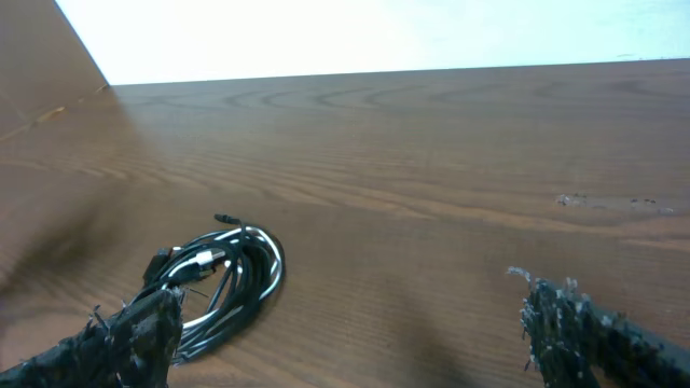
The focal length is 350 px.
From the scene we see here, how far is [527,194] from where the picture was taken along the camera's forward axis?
0.332 metres

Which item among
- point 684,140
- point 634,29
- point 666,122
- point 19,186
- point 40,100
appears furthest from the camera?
point 40,100

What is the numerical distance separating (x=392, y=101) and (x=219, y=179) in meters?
0.279

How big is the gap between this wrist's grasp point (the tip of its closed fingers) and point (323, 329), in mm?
186

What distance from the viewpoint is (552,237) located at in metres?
0.289

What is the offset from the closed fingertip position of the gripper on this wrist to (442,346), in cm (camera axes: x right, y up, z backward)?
(6.9, -7.1, -14.5)

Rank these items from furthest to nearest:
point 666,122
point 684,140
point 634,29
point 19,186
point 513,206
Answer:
point 19,186 > point 634,29 > point 666,122 > point 684,140 > point 513,206

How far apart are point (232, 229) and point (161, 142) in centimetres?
31.0

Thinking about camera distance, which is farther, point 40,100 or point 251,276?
point 40,100

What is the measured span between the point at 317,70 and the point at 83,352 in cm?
68.2

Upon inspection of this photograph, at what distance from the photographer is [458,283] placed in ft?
0.897

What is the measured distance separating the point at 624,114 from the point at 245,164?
466 millimetres

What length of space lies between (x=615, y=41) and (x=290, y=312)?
555mm

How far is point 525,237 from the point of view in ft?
0.965

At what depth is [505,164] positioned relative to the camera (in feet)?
1.222

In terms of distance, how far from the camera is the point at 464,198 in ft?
1.129

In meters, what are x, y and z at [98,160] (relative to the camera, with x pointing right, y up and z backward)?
(-0.411, 0.055, -0.587)

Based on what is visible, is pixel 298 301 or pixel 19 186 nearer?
pixel 298 301

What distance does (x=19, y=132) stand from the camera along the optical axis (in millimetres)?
795

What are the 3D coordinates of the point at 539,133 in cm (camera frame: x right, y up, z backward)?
(22.9, 6.9, -40.2)

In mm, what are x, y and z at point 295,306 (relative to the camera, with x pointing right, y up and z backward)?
(-38, -94, -287)

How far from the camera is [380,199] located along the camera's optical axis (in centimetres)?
36.8

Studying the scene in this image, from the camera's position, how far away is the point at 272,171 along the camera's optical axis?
450 mm

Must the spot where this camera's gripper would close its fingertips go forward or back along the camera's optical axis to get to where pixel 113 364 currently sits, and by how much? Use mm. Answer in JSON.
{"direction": "back", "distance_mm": 20}

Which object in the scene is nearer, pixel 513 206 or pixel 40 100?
pixel 513 206

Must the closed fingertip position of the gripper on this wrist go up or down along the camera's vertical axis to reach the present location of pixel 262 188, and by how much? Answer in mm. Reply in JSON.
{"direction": "up", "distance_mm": 40}

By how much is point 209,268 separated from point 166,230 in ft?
0.337
